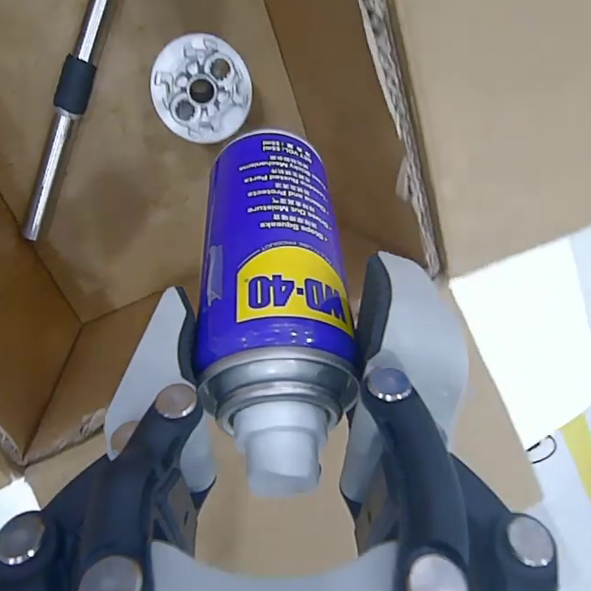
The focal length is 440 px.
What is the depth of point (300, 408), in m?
0.096
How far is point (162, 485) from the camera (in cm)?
7.7
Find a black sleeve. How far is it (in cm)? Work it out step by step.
Position in the image: (84, 71)
Endpoints: (67, 112), (82, 59)
Span in the image = sqrt((82 - 67)^2 + (112 - 59)^2) = 55 px
Real span ≈ 3.5 cm
Distance from the camera = focal length * real span / span in the image = 440 * 3.5 / 55 = 28.0 cm
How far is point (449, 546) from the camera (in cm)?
6.4
